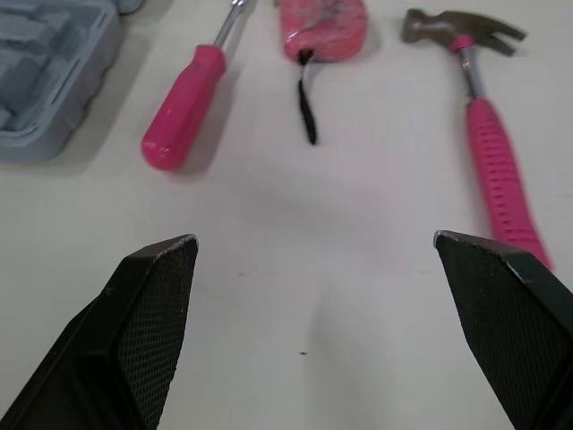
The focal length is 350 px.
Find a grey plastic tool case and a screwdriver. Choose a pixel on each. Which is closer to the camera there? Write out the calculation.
Grey plastic tool case: pixel (58, 44), depth ≈ 22.1 cm
Screwdriver: pixel (170, 136), depth ≈ 17.9 cm
Comparison: 17.9 < 22.1
Closer: screwdriver
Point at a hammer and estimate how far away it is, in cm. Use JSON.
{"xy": [457, 30], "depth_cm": 22.2}
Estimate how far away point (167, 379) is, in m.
0.075
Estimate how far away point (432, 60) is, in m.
0.229
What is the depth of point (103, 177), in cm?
19.0
